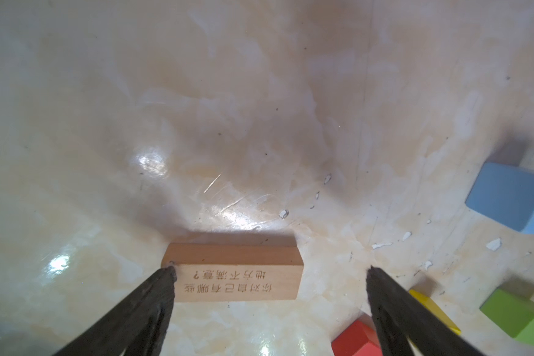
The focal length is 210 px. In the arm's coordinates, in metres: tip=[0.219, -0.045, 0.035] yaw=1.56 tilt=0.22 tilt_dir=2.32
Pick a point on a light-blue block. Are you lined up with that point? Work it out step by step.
Light-blue block: at (506, 197)
Where the gripper would land: (260, 251)
Offset right in the image ≈ 0.140 m
Offset up in the image ≈ 0.025 m
Image right, in the arm's axes = (cos(yaw), sin(yaw)) = (cos(1.56), sin(1.56)) = (0.011, 1.000)
Image up, in the arm's axes = (-sin(yaw), cos(yaw)) = (-1.000, 0.011)
Move = offset right × image right + offset up × image up = 0.140 × (0.011, 1.000) + 0.025 × (-1.000, 0.011) = (-0.023, 0.140) m
Goal = tip + move = (0.219, -0.045) + (-0.023, 0.140) = (0.196, 0.095) m
Distance to move = √((-0.023)² + 0.140²) = 0.142 m
Lined up (within 0.02 m)? 0.142 ≥ 0.02, so no
